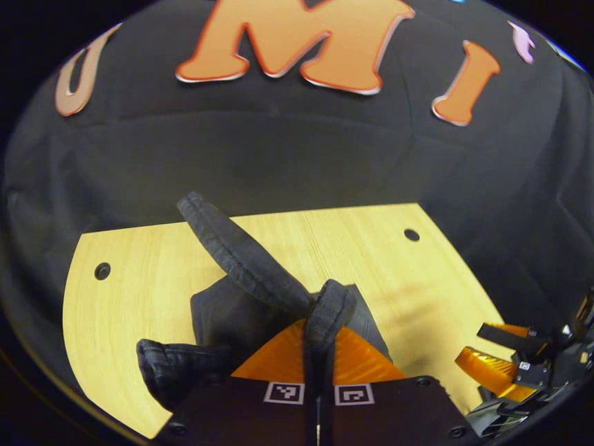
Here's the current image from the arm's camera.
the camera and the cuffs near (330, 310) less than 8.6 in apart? Yep
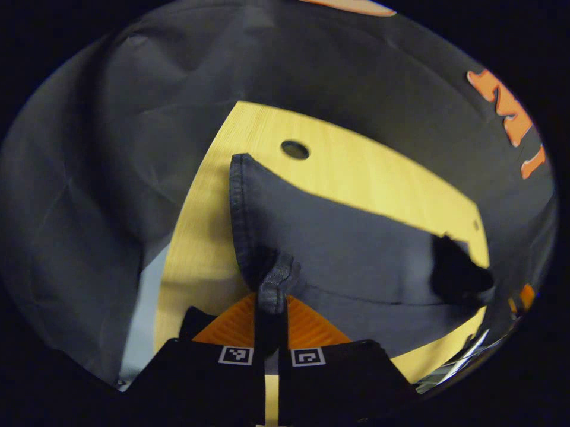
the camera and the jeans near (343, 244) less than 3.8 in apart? Nope
